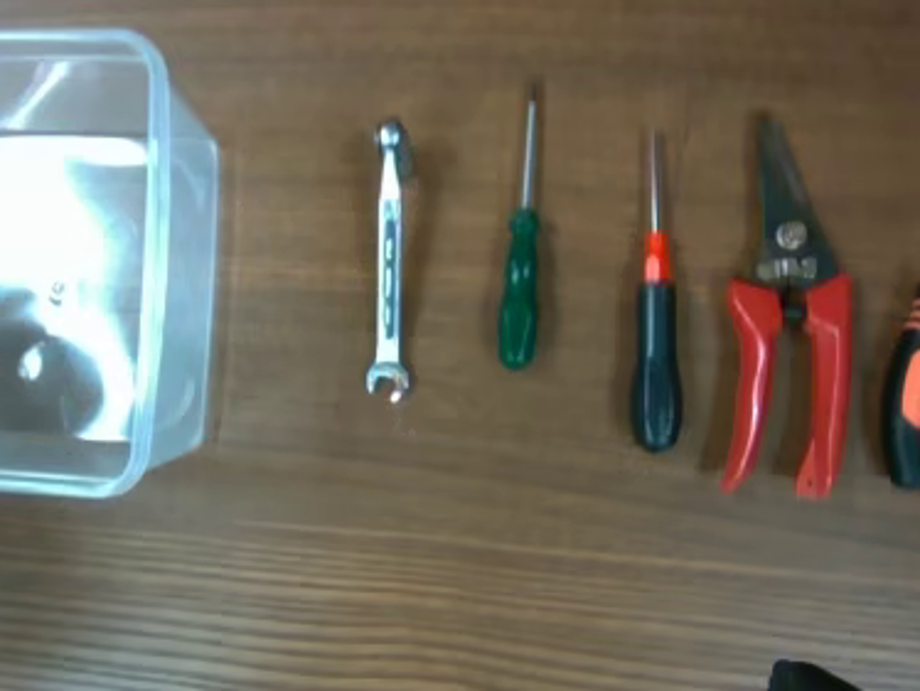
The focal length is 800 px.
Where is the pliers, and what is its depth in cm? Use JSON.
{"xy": [803, 286], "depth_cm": 35.1}
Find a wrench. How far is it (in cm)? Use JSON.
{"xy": [387, 370], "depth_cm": 38.7}
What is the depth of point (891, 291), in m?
0.36
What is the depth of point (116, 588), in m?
0.42
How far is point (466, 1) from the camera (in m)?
0.39
